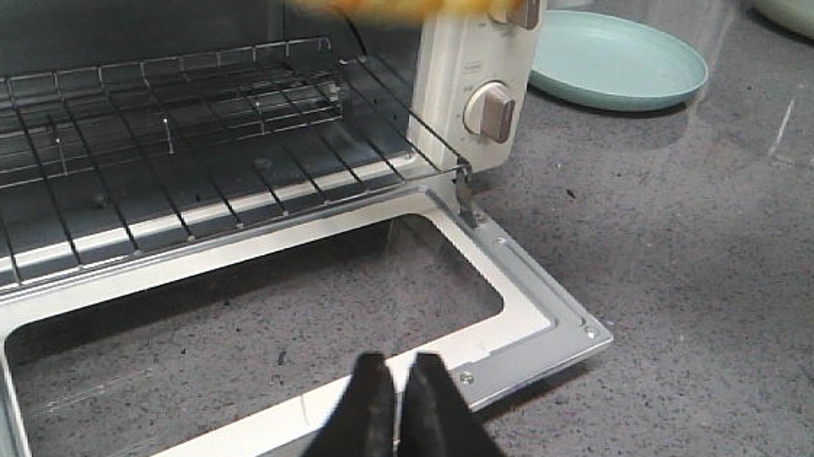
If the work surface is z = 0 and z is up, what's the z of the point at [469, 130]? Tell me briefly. Relative to the work surface, the height of the point at [469, 130] is 6.6 cm.
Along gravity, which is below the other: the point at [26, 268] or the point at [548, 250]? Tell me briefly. Of the point at [26, 268] and the point at [548, 250], the point at [548, 250] is lower.
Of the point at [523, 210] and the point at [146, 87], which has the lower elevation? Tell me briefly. Of the point at [523, 210] and the point at [146, 87], the point at [523, 210] is lower.
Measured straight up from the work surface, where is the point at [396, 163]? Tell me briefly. The point at [396, 163] is 4.7 cm above the work surface.
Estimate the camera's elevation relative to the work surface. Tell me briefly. The camera is 28.5 cm above the work surface.
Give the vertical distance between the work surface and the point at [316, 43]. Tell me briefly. Relative to the work surface, the height of the point at [316, 43] is 7.1 cm.
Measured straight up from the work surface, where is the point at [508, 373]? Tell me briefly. Measured up from the work surface, the point at [508, 373] is at 3.4 cm.
